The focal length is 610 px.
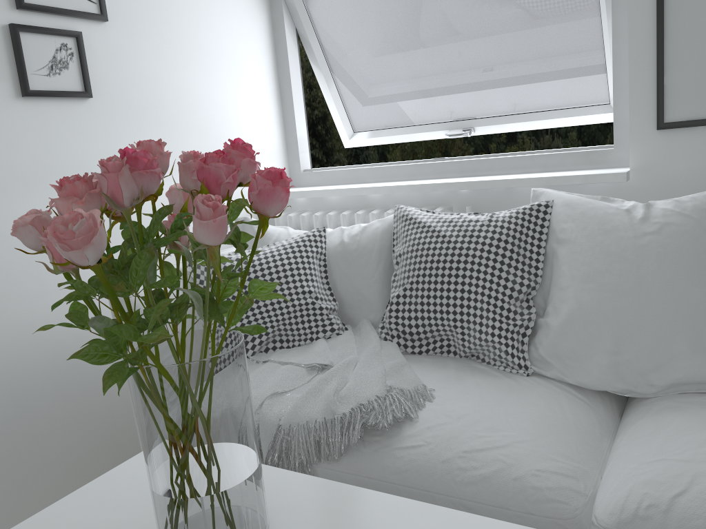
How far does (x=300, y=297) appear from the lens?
186cm

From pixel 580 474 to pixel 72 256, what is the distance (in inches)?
41.4

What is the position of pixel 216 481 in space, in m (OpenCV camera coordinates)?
(-0.19, 0.30, 0.83)

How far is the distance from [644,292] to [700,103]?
70 cm

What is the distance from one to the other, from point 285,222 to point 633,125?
1.33 m

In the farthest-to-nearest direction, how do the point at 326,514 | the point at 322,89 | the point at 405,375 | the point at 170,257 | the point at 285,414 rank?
the point at 322,89 > the point at 170,257 > the point at 405,375 > the point at 285,414 > the point at 326,514

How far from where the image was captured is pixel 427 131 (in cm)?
277

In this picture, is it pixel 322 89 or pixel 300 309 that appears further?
pixel 322 89

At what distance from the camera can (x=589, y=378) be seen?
4.89ft

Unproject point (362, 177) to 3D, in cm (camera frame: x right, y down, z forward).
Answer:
(4, -37, 257)

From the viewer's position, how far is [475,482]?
1231 mm

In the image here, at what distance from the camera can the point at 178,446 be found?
0.82 meters

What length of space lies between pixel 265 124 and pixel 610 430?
1.82 m

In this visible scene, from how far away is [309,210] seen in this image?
8.47ft

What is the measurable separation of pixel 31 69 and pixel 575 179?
1649mm

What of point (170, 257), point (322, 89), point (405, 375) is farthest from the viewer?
point (322, 89)

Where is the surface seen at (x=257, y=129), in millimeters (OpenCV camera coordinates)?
(-401, -568, 2565)

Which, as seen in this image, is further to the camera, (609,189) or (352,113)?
(352,113)

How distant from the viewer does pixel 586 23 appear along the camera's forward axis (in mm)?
2215

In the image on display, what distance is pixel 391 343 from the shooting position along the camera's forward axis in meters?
1.81

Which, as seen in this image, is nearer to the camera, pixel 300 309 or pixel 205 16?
pixel 300 309

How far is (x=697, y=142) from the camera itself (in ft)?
5.94

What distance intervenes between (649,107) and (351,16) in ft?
4.20
